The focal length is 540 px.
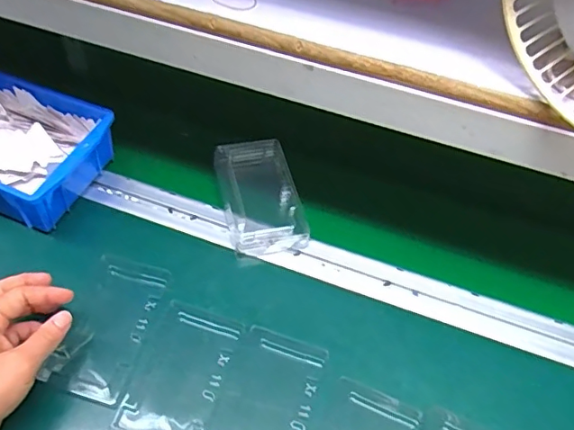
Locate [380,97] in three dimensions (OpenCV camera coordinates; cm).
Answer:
(12.6, -15.9, 73.2)

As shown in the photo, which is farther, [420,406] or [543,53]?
[420,406]

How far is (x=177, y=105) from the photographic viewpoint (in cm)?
61.9

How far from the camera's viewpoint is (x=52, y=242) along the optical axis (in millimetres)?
518

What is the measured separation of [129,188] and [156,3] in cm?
24.3

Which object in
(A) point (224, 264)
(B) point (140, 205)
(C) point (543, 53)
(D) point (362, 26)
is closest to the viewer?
(C) point (543, 53)

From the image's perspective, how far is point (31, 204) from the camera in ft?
1.580

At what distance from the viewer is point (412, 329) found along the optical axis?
1.695ft

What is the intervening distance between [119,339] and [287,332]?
0.487ft

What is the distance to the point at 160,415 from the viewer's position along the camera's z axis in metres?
0.437

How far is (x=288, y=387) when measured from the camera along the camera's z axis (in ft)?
1.490

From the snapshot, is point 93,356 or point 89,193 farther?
point 89,193

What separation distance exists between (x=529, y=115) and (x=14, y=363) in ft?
1.315

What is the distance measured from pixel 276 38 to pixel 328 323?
0.846ft

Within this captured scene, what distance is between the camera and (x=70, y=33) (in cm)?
44.6

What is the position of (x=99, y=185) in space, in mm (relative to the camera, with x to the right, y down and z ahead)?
(-204, -32, 574)

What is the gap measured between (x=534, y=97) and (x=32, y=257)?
0.451m

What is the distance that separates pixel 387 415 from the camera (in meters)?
0.451

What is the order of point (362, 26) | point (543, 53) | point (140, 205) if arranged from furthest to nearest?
point (140, 205), point (362, 26), point (543, 53)

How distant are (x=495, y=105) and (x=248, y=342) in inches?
10.87

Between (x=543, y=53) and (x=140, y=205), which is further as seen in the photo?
(x=140, y=205)

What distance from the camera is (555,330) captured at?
0.525 metres

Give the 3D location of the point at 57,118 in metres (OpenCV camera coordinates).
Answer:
(-0.248, -0.104, 0.565)
